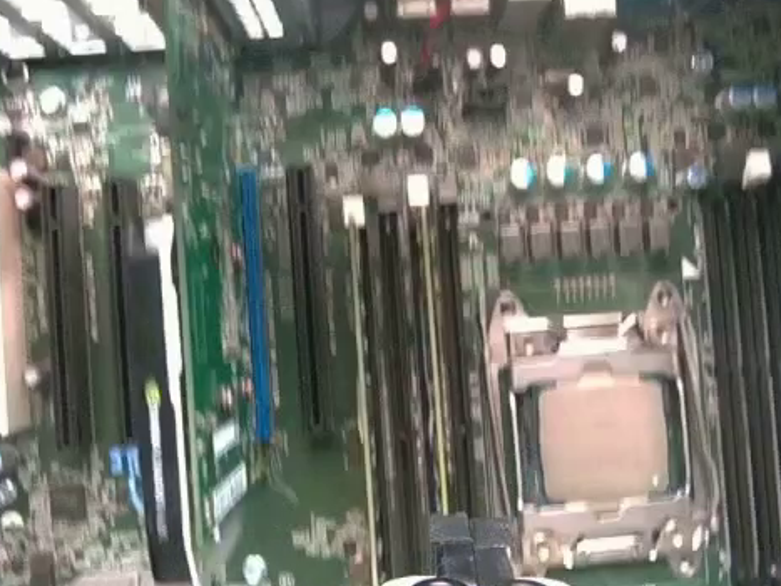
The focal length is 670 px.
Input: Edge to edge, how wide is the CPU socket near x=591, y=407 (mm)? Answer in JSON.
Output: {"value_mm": 63}
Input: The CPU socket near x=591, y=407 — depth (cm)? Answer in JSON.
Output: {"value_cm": 22.5}
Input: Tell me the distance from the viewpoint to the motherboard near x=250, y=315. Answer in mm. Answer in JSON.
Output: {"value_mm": 217}
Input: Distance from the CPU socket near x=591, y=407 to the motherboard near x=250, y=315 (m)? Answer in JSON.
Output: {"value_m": 0.118}
